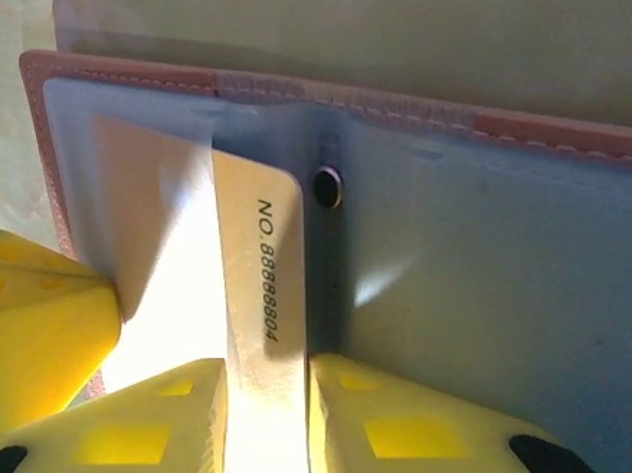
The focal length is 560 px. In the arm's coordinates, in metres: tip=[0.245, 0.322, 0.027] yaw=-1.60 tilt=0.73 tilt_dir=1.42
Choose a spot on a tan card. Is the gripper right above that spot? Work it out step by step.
Tan card: pixel (261, 250)
Going straight down, the gripper lands at: (279, 371)
Error right in the picture ≈ -0.003 m
Error up in the picture ≈ 0.023 m
Picture right, in the arm's axes = (cos(yaw), sin(yaw)) = (cos(-1.60), sin(-1.60)) = (-0.029, -1.000)
Picture up, in the arm's axes = (-sin(yaw), cos(yaw)) = (1.000, -0.029)
Move = error right · picture right + error up · picture up = -0.003 · (-0.029, -1.000) + 0.023 · (1.000, -0.029) = (0.023, 0.002) m
Target = tip + move = (0.245, 0.322) + (0.023, 0.002) = (0.268, 0.324) m
Distance to move = √(0.023² + 0.002²) = 0.023 m
Lined up (within 0.02 m)? 0.023 ≥ 0.02, so no
